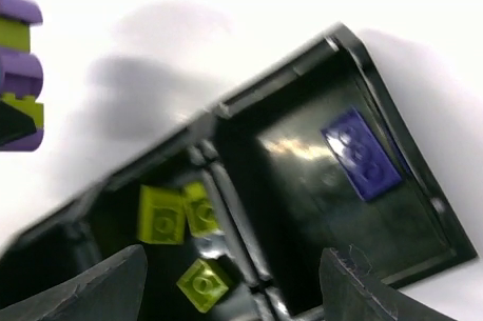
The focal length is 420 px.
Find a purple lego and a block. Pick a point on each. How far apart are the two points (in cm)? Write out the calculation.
Purple lego: pixel (369, 169), depth: about 30.2 cm
Block: pixel (203, 223), depth: about 34.0 cm
Gap in the image plane: about 13.2 cm
Depth gap = 34.0 - 30.2 = 3.8 cm
Straight-line distance = sqrt(gap in the image plane^2 + depth gap^2) = sqrt(13.2^2 + 3.8^2) = 13.7 cm
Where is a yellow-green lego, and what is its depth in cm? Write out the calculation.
Pixel: (203, 283)
Edge pixels: (189, 298), (220, 268)
Size in the image = sqrt((220 - 189)^2 + (298 - 268)^2) = 43 px
True size: about 3.6 cm
Depth = focal length * true size / size in the image = 420 * 3.6 / 43 = 35.2 cm
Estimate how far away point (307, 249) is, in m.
0.328
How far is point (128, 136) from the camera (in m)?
0.396
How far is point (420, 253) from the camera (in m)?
0.297
